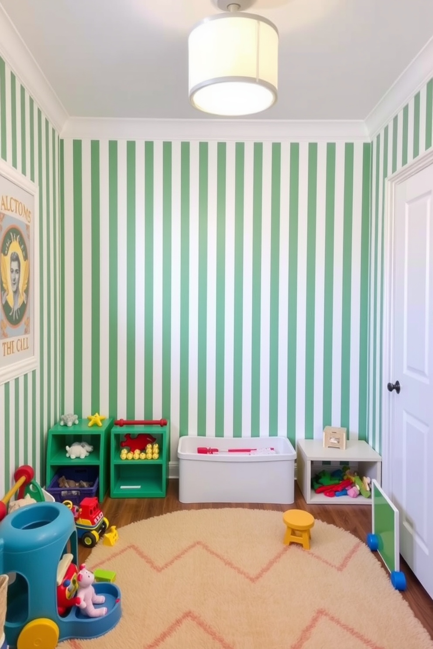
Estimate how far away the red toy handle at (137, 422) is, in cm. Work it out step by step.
Edges: (113, 422), (167, 422)
Physical size ≈ 37.7 cm
Apparent size = 167 − 113 = 54 px
Focal length ≈ 440 px
Distance from the camera = focal length × physical size / apparent size = 440 × 37.7 / 54 = 307.2 cm
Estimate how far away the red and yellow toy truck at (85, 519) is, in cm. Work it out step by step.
Edges: (69, 500), (90, 548)
Physical size ≈ 28.3 cm
Apparent size = √((90 − 69)² + (548 − 500)²) = 52 px
Distance from the camera = focal length × physical size / apparent size = 440 × 28.3 / 52 = 239.5 cm
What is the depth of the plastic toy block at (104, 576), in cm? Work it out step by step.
Edges: (93, 574), (115, 576)
Physical size ≈ 10.0 cm
Apparent size = √((115 − 93)² + (576 − 574)²) = 22 px
Distance from the camera = focal length × physical size / apparent size = 440 × 10.0 / 22 = 200.0 cm
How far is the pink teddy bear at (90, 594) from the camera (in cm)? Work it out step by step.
Edges: (83, 564), (94, 617)
Physical size ≈ 22.3 cm
Apparent size = √((94 − 83)² + (617 − 564)²) = 54 px
Distance from the camera = focal length × physical size / apparent size = 440 × 22.3 / 54 = 181.7 cm
